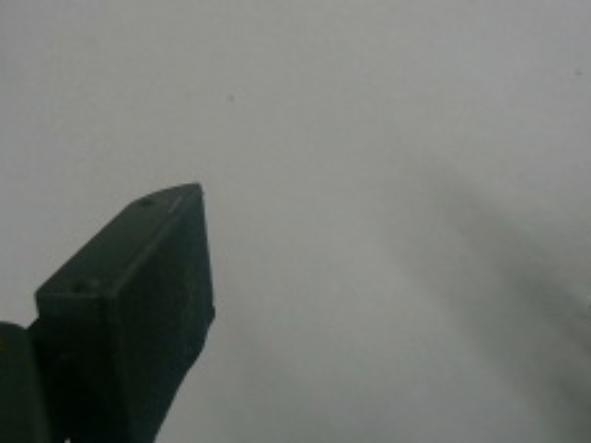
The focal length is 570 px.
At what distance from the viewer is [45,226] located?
21.3 cm

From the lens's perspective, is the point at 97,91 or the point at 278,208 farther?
the point at 97,91

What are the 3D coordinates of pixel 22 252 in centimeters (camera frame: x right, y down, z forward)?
(-9.6, 1.1, 21.3)

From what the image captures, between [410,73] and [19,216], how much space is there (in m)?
0.151

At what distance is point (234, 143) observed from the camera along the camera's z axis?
7.53 inches

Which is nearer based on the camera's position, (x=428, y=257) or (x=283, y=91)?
(x=428, y=257)

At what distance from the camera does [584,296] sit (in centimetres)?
12.8

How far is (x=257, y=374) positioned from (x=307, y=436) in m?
0.022

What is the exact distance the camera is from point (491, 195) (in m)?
0.147

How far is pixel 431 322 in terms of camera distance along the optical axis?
14.2 centimetres

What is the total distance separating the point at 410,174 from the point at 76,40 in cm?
16.4

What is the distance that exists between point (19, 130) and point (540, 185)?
201 millimetres

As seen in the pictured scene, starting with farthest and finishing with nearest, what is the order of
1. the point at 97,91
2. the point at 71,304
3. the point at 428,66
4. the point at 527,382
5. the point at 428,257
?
the point at 97,91 → the point at 428,66 → the point at 428,257 → the point at 527,382 → the point at 71,304

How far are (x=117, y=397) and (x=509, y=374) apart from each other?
3.64 inches

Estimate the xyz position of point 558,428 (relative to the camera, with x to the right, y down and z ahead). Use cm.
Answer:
(5.9, 4.7, 12.0)

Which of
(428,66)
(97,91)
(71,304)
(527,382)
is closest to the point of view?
(71,304)

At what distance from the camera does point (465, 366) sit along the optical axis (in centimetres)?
13.4

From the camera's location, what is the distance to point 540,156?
0.145m

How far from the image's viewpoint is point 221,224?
0.181m

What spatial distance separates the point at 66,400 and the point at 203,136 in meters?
0.134

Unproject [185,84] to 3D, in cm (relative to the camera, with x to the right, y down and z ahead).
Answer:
(-3.9, -5.0, 21.2)

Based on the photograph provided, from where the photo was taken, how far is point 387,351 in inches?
5.66
